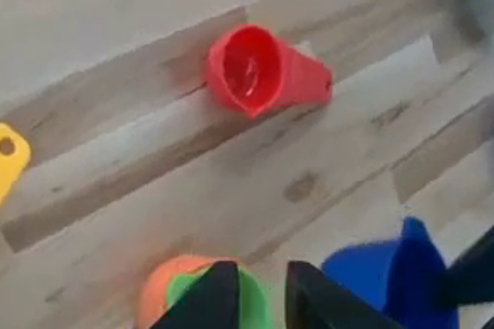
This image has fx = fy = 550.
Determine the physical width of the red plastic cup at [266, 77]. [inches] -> The red plastic cup at [266, 77]: about 2.4 in.
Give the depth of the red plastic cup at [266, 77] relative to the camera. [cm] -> Roughly 41.8 cm.
